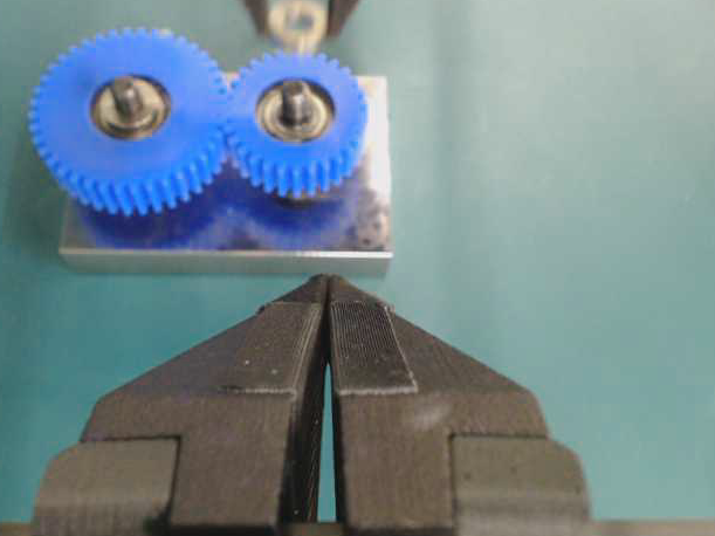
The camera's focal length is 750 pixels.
Operator: Compute the norm of the vector from the spot at pixel (12, 144) to the larger gear near (130, 121). I need it in inches. Answer in JSON.
Robot: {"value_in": 4.1}
Operator: Find the grey metal base plate. Give the pixel, then the depth in inches. Answer in JSON.
Robot: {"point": [225, 256], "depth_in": 13.2}
Operator: What's the camera depth reading for the spot at pixel (564, 121)? I need it in inches. Answer in JSON.
Robot: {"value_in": 15.6}
Operator: I'd like to know the distance between the spot at pixel (136, 50) and the spot at pixel (671, 359). I need it in inches. Answer in JSON.
Robot: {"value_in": 10.9}
Operator: Where in the image do you see a smaller gear, and how far from the camera (in inches)? Answer in JSON.
Robot: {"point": [297, 123], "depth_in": 12.0}
